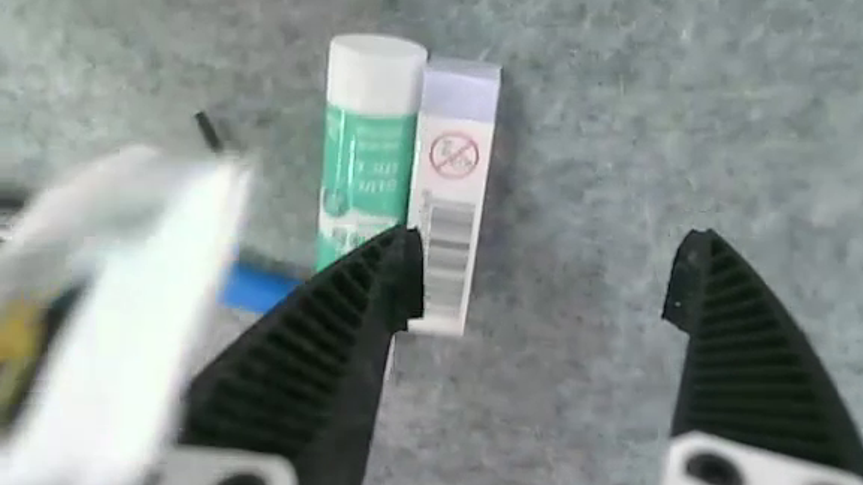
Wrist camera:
The white eraser near (459, 89) — depth, in millimeters? No need to be exact. Answer: About 135 millimeters
How wide should I open the fingers to get around the white eraser near (459, 89), in millimeters? No need to be exact. Answer: About 15 millimeters
how big is the white eraser near (459, 89) lengthwise
Use millimeters. No need to be exact. Answer: About 61 millimeters
Checking: how far is the green-and-white glue stick from my camera right now, in millimeters? No need to be exact. Answer: About 133 millimeters
How distant is the white eraser near (459, 89) from the green-and-white glue stick near (374, 74), in millimeters? No need to be exact. Answer: About 17 millimeters
